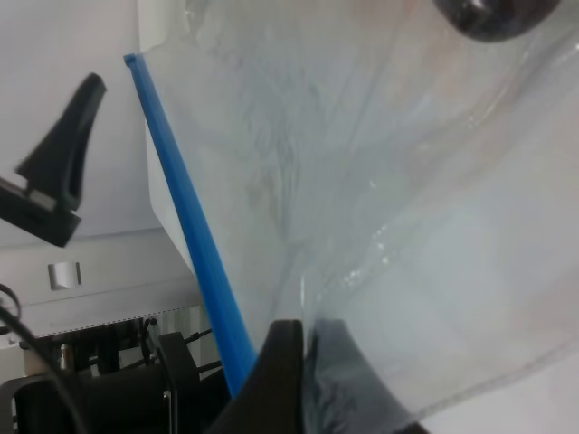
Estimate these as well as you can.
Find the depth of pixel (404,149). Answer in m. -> Pixel (404,149) has a depth from the camera of 0.296 metres.
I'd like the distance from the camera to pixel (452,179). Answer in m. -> Looking through the camera, pixel (452,179) is about 0.265 metres away.
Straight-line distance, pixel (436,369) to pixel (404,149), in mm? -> The actual distance between pixel (436,369) and pixel (404,149) is close to 115 millimetres.
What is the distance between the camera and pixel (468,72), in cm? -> Pixel (468,72) lies at roughly 25.6 centimetres from the camera.
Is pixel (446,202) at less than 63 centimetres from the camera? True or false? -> True.
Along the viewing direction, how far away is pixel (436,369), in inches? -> From the viewpoint of this photo, pixel (436,369) is 10.7 inches away.
